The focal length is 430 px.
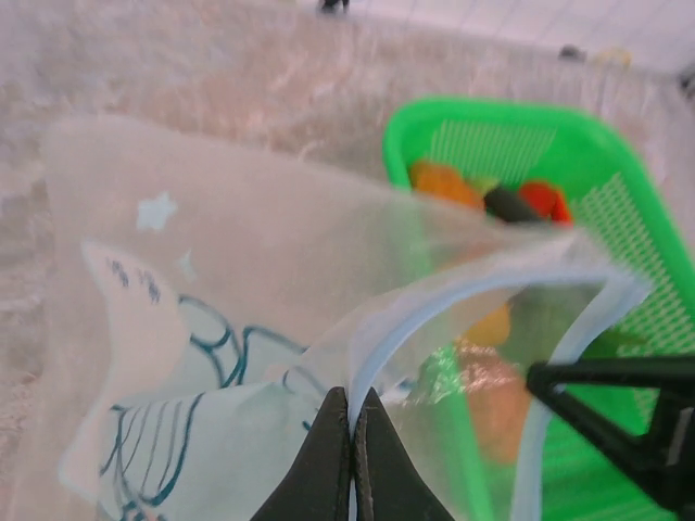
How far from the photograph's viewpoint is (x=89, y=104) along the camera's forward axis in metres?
0.386

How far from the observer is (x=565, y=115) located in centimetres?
40.8

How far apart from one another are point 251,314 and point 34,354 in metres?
0.153

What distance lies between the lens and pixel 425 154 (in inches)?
15.83

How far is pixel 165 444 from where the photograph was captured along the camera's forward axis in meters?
0.270

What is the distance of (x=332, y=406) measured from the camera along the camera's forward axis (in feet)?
0.266

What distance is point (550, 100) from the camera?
0.573m

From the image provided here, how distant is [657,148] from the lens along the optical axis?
595mm

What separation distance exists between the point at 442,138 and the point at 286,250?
0.581 feet

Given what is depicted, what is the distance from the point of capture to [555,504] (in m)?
0.342

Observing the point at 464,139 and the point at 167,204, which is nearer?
the point at 167,204

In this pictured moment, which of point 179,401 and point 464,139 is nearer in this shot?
point 179,401

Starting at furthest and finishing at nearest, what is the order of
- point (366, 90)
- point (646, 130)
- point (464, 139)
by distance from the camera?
point (646, 130)
point (366, 90)
point (464, 139)

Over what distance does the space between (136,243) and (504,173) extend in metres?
0.366

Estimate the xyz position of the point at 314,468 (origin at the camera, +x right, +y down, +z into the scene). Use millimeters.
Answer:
(-5, 30, 61)

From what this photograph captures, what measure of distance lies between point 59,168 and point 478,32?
1.860 feet

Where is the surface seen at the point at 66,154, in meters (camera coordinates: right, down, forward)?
(-0.238, -0.092, 0.359)
